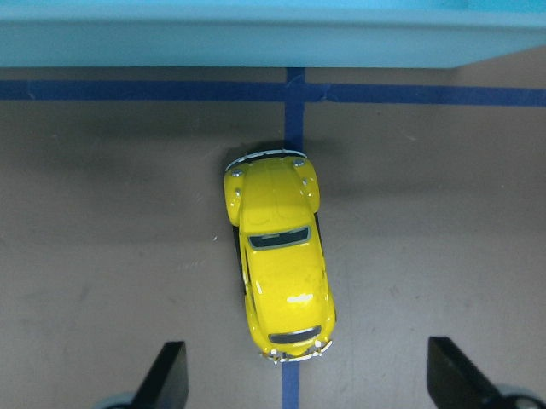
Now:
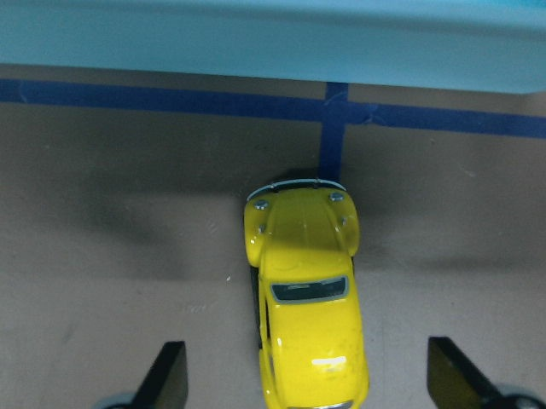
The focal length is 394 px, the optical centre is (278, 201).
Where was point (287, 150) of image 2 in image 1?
[256, 127]
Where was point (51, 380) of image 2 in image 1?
[72, 333]
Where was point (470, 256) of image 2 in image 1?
[416, 207]
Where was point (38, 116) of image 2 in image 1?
[45, 110]
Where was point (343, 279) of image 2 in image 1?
[306, 228]
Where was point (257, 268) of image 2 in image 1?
[237, 227]
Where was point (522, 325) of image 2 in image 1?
[463, 263]
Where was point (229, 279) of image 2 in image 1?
[215, 238]
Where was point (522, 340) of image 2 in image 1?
[464, 275]
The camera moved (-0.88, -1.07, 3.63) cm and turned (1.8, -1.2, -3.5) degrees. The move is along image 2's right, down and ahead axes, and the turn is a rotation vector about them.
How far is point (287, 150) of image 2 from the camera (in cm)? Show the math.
In image 1: (256, 127)
Lens distortion: small
Corrected for the turn = (256, 127) rotated by (-1.8, 1.2, 3.5) degrees = (269, 139)
Shift in x = 269 − 287 = -18 px
Pixels from centre = 269 − 278 = -9 px
Depth = (focal length × move right − pixels from centre × move ahead) ÷ shift = (394 × (-0.88) − (-9) × 3.63) ÷ (-18) = (-346.72 − (-32.67)) ÷ (-18) = -314.05 ÷ (-18) = 17.4 cm
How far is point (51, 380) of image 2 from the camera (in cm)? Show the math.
In image 1: (72, 333)
Lens distortion: small
Corrected for the turn = (72, 333) rotated by (-1.8, 1.2, 3.5) degrees = (72, 333)
Shift in y = 333 − 380 = -47 px
Pixels from centre = 333 − 201 = 132 px
Depth = (focal length × move down − pixels from centre × move ahead) ÷ shift = (394 × (-1.07) − 132 × 3.63) ÷ (-47) = (-421.58 − 479.16) ÷ (-47) = -900.74 ÷ (-47) = 19.2 cm
